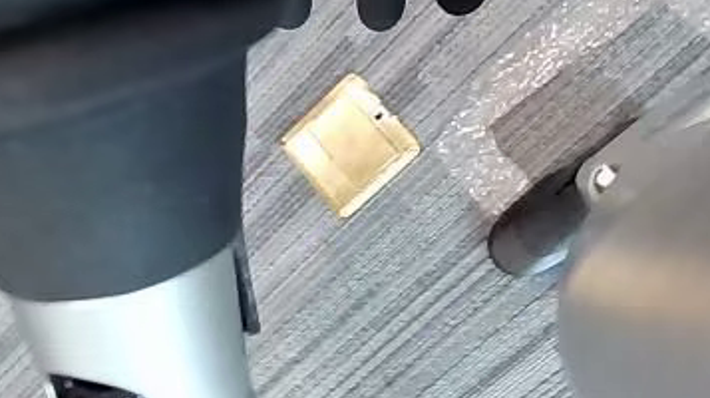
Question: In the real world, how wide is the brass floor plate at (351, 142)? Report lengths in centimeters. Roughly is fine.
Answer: approximately 11 cm

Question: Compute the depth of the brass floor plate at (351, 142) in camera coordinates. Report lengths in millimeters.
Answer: approximately 614 mm

